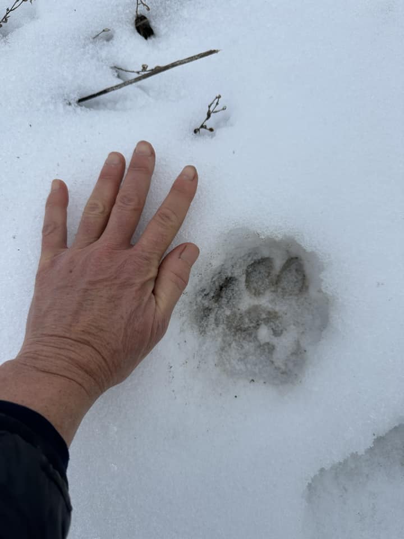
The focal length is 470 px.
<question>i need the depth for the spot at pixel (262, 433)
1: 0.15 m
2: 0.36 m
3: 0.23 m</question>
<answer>2</answer>
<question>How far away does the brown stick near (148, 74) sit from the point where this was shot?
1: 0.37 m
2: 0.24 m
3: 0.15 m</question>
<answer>1</answer>
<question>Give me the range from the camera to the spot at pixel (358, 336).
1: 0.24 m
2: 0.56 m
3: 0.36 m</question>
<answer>3</answer>
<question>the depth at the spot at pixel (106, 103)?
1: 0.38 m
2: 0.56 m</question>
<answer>1</answer>
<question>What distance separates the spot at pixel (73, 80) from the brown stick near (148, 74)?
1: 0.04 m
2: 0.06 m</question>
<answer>2</answer>
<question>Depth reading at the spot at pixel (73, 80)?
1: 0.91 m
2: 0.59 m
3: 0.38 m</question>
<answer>3</answer>
